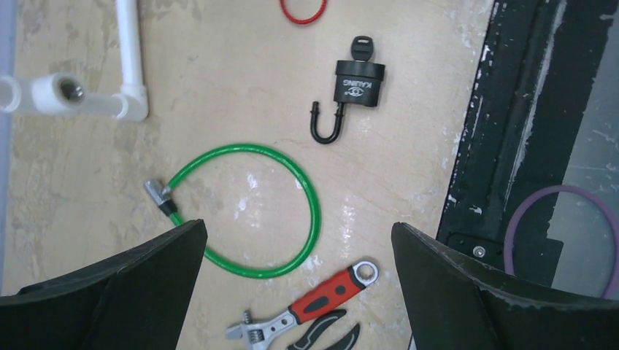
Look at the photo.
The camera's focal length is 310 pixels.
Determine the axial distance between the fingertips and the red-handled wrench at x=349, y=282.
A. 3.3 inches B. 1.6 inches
A
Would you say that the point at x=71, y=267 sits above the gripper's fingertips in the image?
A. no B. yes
A
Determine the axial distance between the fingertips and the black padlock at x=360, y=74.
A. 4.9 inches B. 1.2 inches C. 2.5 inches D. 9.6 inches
D
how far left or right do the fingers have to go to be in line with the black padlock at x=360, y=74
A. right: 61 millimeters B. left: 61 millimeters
A
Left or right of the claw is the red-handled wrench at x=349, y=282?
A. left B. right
B
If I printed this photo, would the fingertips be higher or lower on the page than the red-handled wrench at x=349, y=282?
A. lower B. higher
B
